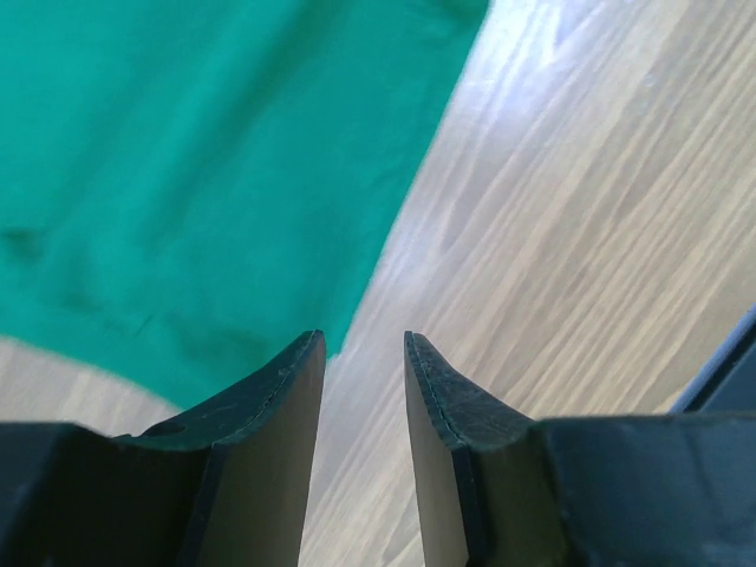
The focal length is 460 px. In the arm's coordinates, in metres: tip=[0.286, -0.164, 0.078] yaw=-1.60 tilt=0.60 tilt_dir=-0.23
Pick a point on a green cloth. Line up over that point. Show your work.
Green cloth: at (210, 158)
Going straight down, the gripper lands at: (349, 285)
Gap right in the picture ≈ -0.053 m
Gap up in the picture ≈ 0.055 m
Picture right, in the arm's axes = (cos(yaw), sin(yaw)) = (cos(-1.60), sin(-1.60)) = (-0.029, -1.000)
Picture up, in the arm's axes = (-sin(yaw), cos(yaw)) = (1.000, -0.029)
Move = gap right × picture right + gap up × picture up = -0.053 × (-0.029, -1.000) + 0.055 × (1.000, -0.029) = (0.057, 0.051) m
Target = tip + move = (0.286, -0.164) + (0.057, 0.051) = (0.343, -0.113) m
Length of the move = √(0.057² + 0.051²) = 0.076 m
Lined up to begin with (within 0.02 m)? 0.076 ≥ 0.02, so no
